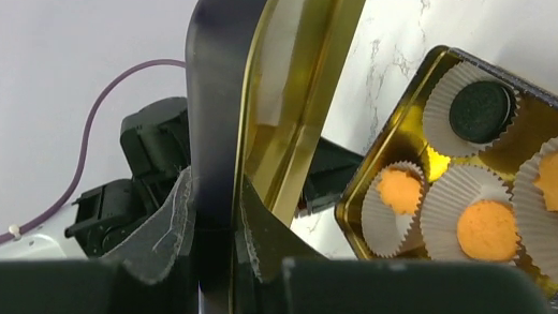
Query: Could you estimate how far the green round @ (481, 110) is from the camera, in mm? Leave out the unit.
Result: 295
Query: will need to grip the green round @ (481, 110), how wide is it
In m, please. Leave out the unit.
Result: 0.044
